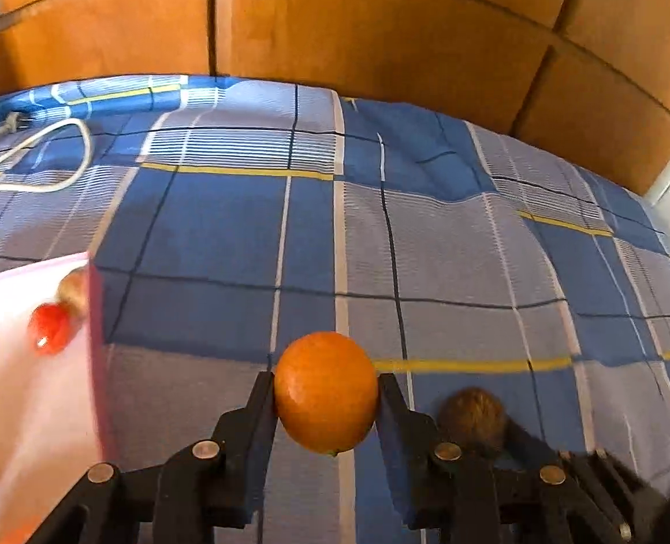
Tell me the distance between the camera and the spot at pixel (216, 319). [millimeters] Roughly is fine. Use a full sentence.
From where the picture was taken, the spot at pixel (216, 319) is about 199 mm away.
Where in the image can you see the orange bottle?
I don't see an orange bottle.
Point to the bedspread.
(443, 233)
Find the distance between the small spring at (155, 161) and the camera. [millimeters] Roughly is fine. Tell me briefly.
No small spring in view, so I can't say.
